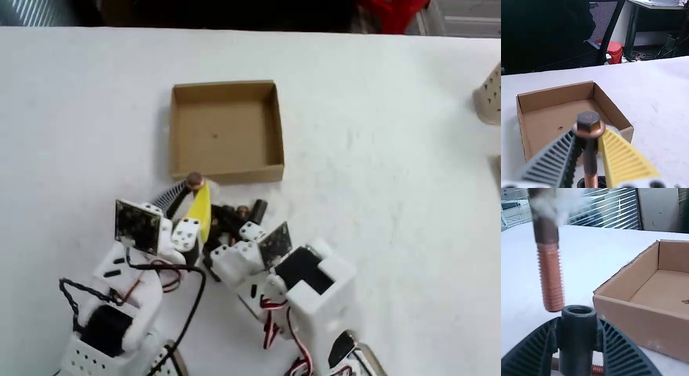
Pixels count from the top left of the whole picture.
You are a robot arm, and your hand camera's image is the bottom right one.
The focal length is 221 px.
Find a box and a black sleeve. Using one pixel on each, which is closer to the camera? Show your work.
Box: at (659, 317), depth ≈ 16.9 cm
Black sleeve: at (577, 341), depth ≈ 11.5 cm
Compare the depths: 11.5 < 16.9
Closer: black sleeve
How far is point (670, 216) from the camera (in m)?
1.251
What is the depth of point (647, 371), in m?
0.087
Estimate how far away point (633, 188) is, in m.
1.119
